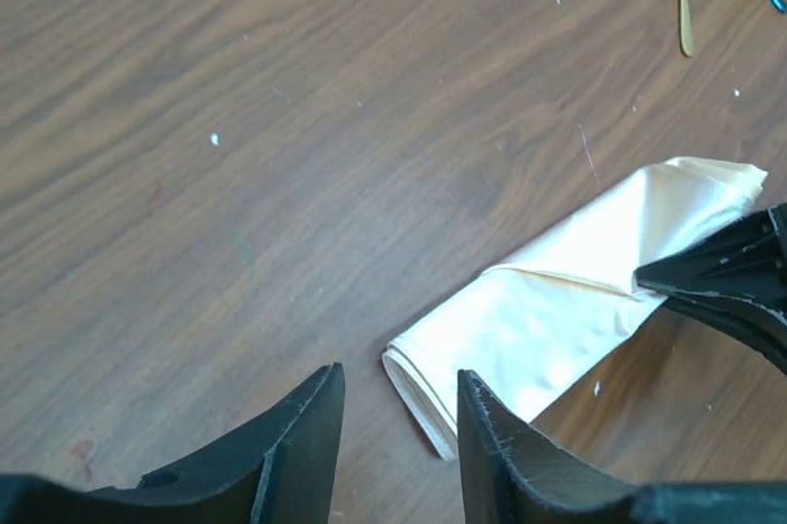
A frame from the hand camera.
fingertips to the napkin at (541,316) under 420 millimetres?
yes
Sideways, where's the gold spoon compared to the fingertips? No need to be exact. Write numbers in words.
right two hundred seventeen millimetres
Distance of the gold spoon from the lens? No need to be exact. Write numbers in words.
four hundred millimetres
